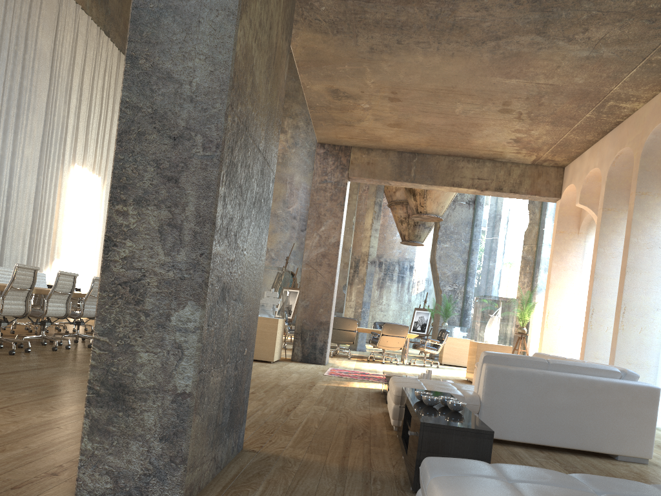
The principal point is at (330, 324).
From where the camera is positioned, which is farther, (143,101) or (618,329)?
(618,329)

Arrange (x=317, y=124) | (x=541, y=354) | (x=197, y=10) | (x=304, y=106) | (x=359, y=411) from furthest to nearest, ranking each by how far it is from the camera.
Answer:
(x=304, y=106) → (x=317, y=124) → (x=541, y=354) → (x=359, y=411) → (x=197, y=10)

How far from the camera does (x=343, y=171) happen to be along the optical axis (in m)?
9.91

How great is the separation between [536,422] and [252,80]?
3304 mm

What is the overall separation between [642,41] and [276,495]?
5.61 meters

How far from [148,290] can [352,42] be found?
197 inches

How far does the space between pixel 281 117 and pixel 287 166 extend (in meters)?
21.2

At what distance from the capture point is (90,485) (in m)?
2.29

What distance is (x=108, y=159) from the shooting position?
60.7 ft

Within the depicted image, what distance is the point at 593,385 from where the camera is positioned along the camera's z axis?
14.5ft

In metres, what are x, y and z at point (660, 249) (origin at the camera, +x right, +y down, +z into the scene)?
(3.96, -0.90, 6.81)

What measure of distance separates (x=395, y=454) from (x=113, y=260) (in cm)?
223

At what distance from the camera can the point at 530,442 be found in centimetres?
445

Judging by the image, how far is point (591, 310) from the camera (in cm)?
780

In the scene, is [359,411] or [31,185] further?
[31,185]

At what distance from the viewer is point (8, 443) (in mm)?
2911

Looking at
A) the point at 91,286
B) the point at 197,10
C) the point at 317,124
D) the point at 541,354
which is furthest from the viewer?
the point at 317,124

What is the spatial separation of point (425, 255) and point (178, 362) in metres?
22.2

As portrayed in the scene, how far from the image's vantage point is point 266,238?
334 centimetres

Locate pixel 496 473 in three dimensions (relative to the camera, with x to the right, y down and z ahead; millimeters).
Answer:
(577, 517, 1970)

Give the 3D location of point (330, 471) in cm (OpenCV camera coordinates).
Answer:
(0, 80, 310)

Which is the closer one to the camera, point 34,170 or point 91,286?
point 91,286

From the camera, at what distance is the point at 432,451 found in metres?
2.86
